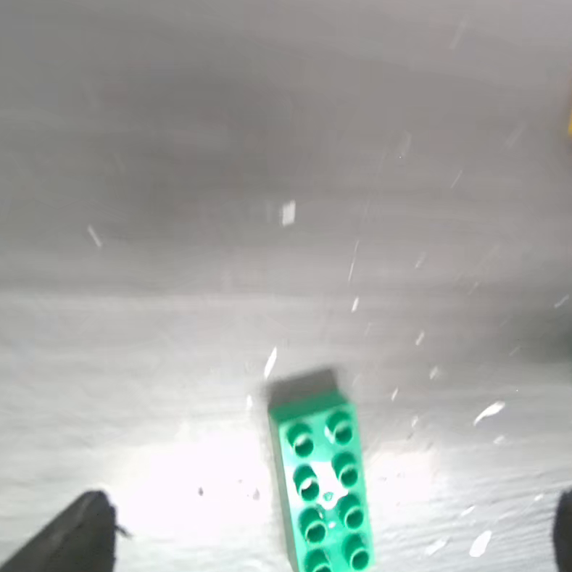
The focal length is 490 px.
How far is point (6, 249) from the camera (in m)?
0.16
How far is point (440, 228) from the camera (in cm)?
22.1
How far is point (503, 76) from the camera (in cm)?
23.2
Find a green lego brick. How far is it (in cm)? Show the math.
Location: (315, 436)
Opposite edges: (280, 497), (365, 485)
Size in the image = √((365 - 280)² + (497 - 485)²) = 86 px
Physical size ≈ 3.3 cm
Distance = focal length × physical size / size in the image = 490 × 3.3 / 86 = 18.8 cm
